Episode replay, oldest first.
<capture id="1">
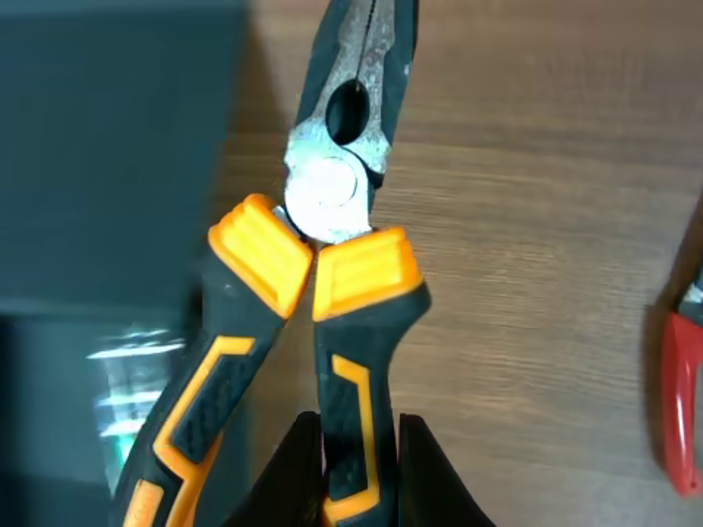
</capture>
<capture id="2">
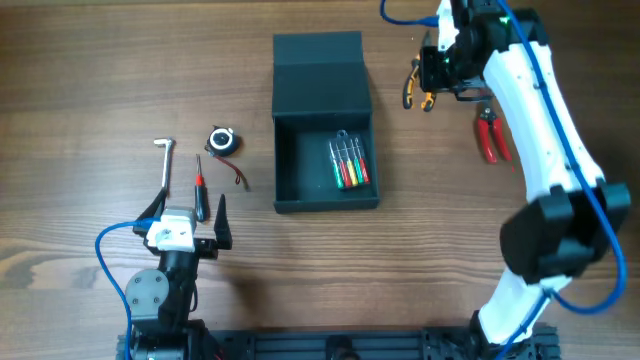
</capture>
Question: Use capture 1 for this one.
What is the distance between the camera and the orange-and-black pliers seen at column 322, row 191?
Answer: 0.084 m

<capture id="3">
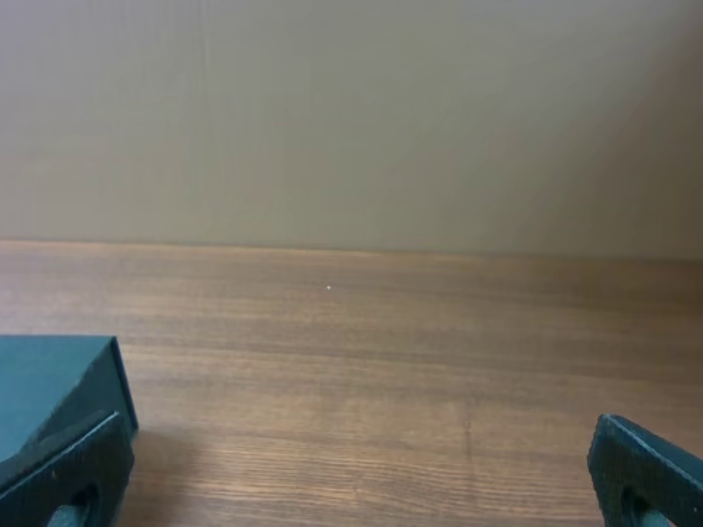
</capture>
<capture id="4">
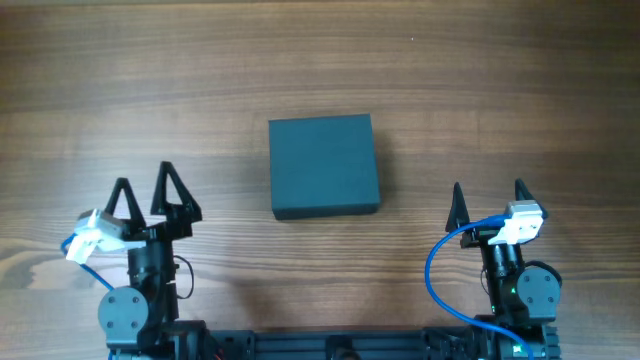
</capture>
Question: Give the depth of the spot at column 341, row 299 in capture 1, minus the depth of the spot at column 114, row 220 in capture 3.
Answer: -0.574 m

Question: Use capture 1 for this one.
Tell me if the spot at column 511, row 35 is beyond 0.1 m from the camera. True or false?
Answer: true

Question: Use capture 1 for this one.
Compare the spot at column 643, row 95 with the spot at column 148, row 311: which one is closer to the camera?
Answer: the spot at column 148, row 311

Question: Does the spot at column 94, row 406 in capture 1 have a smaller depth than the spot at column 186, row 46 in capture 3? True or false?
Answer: true

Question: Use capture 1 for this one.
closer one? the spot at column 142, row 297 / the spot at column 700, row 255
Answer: the spot at column 142, row 297

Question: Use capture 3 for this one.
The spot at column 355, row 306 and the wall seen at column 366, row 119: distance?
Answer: 0.226 m

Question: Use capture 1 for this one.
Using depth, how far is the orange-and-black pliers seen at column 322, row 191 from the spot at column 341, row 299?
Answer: 0.020 m

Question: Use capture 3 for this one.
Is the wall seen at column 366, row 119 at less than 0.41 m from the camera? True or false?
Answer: false

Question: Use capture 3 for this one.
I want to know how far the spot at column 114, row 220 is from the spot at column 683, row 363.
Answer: 0.682 m

